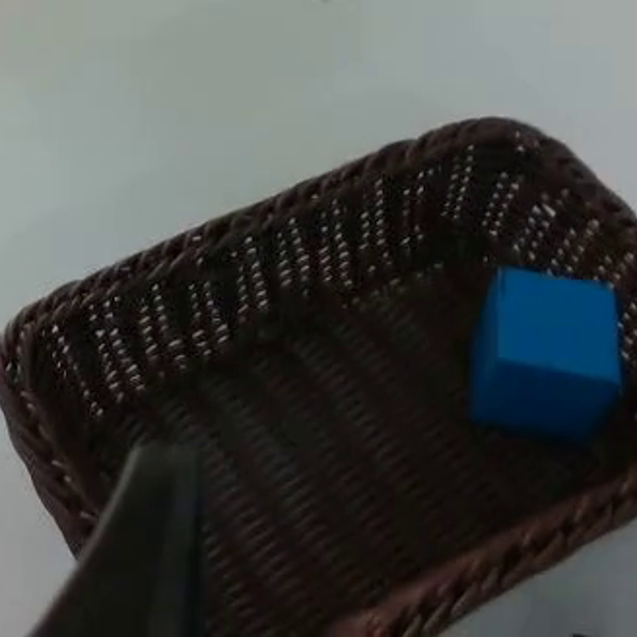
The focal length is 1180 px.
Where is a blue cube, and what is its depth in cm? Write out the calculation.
Location: (546, 352)
Endpoints: (536, 433), (562, 278)
Size in pixels = √((562 - 536)² + (433 - 278)²) = 157 px
Actual size ≈ 7.0 cm
Distance = focal length · actual size / size in pixels = 1180 · 7.0 / 157 = 52.6 cm
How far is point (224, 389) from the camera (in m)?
0.541
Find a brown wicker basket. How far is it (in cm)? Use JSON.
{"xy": [140, 280], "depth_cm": 51.0}
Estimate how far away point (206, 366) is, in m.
0.548
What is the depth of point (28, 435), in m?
0.460
